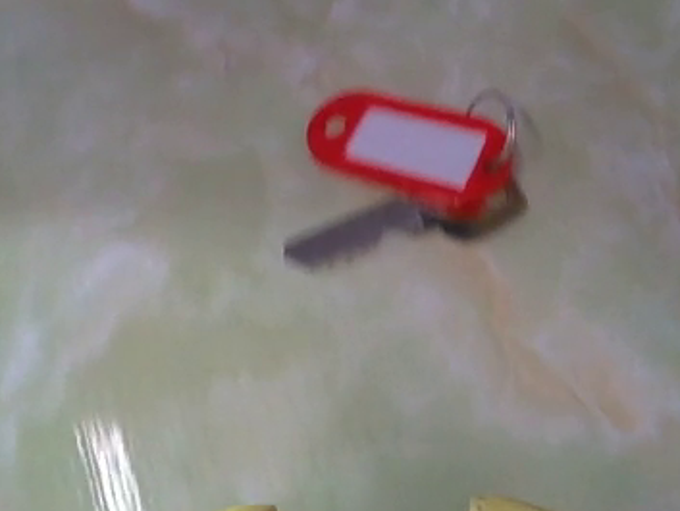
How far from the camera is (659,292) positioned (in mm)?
148

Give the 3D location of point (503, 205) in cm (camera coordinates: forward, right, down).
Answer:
(16.2, 3.6, -1.1)

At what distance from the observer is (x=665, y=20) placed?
17.5 centimetres

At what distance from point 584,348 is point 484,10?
0.089 metres

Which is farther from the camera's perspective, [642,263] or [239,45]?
[239,45]

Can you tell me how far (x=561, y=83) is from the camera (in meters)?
0.172

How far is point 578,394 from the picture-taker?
0.470 feet

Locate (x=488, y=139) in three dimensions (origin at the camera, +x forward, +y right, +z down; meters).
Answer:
(0.162, 0.032, -0.025)

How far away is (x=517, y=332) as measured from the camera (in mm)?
150

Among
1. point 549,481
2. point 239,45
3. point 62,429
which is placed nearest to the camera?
point 549,481

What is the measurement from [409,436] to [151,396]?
0.179 ft

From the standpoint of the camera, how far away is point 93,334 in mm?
166

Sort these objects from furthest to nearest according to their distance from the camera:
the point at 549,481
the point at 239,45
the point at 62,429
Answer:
the point at 239,45 → the point at 62,429 → the point at 549,481

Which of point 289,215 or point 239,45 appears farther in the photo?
point 239,45

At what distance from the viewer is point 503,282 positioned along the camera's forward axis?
6.09 inches

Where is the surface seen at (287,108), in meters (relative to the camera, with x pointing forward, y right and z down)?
(0.183, -0.013, -0.036)

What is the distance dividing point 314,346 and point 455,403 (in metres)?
0.031

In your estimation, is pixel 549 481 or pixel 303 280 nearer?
pixel 549 481

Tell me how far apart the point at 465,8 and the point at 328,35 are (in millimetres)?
35

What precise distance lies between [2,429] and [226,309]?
2.10 inches

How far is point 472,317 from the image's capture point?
15.3 cm

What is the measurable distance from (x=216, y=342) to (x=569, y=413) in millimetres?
73

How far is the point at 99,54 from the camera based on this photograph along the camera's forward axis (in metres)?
0.200
